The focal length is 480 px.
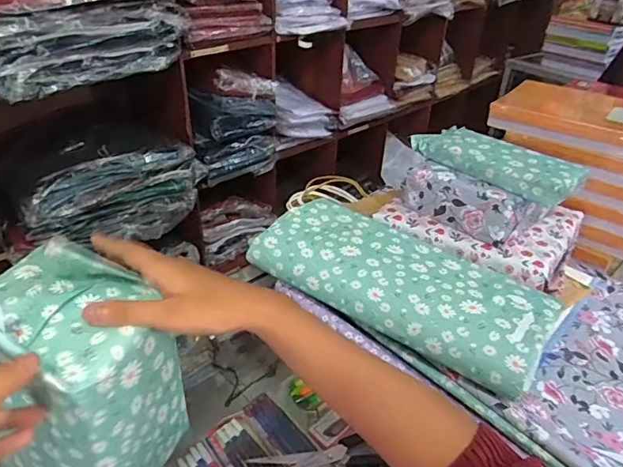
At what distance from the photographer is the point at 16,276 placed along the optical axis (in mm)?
355

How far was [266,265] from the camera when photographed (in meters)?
0.568

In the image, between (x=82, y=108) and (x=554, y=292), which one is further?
(x=82, y=108)

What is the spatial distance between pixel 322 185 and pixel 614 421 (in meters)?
0.510

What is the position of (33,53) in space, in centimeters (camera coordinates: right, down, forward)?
(-44.5, -28.9, 75.6)

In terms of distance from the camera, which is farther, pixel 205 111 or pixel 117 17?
pixel 205 111

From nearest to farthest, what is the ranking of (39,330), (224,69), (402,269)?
(39,330)
(402,269)
(224,69)

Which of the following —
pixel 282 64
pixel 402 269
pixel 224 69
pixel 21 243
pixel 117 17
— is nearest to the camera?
pixel 402 269

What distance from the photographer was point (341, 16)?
1236 mm

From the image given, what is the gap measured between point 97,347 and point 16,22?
0.651 meters

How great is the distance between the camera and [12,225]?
3.133 ft

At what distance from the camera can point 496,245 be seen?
56.8cm

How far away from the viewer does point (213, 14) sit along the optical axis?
1028mm

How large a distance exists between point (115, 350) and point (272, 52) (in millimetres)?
988

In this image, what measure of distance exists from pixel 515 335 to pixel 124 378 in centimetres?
34.4

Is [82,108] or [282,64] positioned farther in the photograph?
[282,64]

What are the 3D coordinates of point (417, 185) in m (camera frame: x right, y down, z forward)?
(0.137, -0.062, 0.621)

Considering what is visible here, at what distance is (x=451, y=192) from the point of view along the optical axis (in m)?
0.587

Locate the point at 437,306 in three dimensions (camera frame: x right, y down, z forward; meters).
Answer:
(0.127, 0.073, 0.485)

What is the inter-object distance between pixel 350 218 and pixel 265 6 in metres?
0.703

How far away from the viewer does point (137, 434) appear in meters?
0.357

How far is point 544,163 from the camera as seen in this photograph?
0.563m

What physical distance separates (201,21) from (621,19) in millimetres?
1180
